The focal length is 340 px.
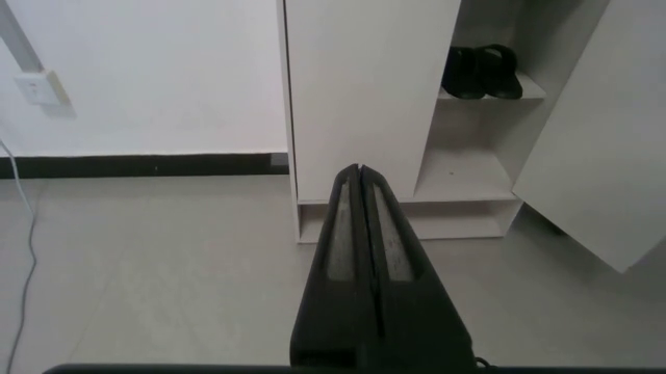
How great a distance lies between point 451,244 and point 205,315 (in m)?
0.637

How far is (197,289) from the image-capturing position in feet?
2.606

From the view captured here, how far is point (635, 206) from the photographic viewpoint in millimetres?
600

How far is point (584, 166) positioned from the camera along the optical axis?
65.6 cm

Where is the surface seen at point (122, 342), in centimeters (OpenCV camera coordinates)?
(-43.7, 31.9, 70.5)

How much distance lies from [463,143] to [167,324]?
2.895ft

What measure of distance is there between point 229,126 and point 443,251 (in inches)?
27.02

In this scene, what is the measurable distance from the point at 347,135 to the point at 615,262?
0.586 meters

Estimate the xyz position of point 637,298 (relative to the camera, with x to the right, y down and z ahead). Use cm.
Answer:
(74.8, 26.4, 81.3)

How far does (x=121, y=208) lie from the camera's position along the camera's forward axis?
96.1 centimetres

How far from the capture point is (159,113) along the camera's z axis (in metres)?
0.927

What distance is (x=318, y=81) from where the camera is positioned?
0.575m

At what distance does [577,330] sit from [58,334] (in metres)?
1.133

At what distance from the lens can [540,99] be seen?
0.730 m

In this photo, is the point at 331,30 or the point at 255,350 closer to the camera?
the point at 331,30

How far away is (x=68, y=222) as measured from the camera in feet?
3.015

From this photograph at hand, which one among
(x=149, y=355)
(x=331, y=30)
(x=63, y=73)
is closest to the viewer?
(x=331, y=30)

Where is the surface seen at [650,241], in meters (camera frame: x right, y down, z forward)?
(0.568, 0.091, 0.592)

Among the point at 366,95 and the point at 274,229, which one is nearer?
the point at 366,95

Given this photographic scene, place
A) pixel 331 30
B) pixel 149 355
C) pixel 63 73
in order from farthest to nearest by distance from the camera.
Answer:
pixel 63 73
pixel 149 355
pixel 331 30

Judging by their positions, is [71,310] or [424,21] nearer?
[424,21]

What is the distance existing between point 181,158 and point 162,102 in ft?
0.591

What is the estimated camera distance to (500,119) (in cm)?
89.8
